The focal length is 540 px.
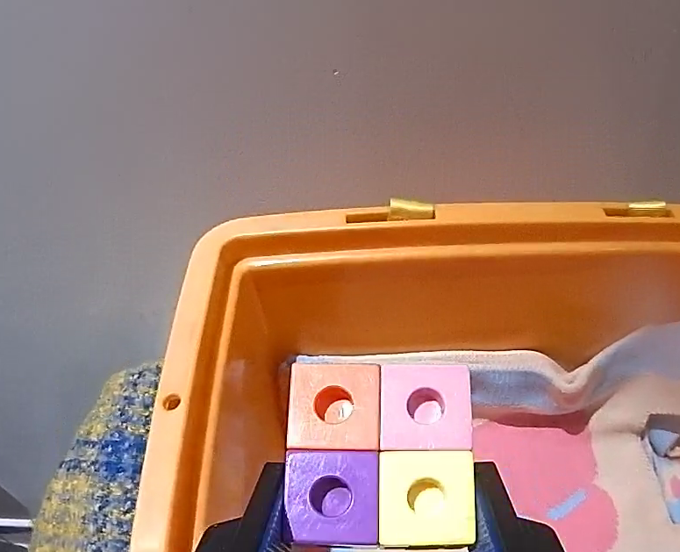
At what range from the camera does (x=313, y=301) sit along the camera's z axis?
0.811 feet

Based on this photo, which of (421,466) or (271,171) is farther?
(271,171)

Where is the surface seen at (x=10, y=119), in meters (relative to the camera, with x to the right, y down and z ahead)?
(-0.181, -0.090, 0.248)

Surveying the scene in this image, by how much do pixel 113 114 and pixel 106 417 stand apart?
19.5 cm

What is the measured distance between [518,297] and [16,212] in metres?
0.293

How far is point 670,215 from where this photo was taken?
0.226m

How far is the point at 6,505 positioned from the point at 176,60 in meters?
0.633

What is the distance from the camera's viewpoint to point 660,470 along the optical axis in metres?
0.258

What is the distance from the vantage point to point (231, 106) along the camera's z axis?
26.1 cm

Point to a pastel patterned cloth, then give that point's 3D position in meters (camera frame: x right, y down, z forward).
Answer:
(595, 493), at (0.141, 0.119, 0.257)

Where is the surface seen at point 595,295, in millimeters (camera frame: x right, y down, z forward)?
(125, 8, 244)

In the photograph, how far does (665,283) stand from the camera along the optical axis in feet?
0.783

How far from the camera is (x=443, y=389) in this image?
0.352 feet

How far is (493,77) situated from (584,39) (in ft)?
0.169

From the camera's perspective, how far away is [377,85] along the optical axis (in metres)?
0.254

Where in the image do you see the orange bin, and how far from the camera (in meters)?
(200, 379), 0.185 meters

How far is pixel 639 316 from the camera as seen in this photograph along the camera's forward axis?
10.01 inches

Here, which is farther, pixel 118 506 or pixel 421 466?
pixel 118 506

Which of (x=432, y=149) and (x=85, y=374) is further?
(x=85, y=374)
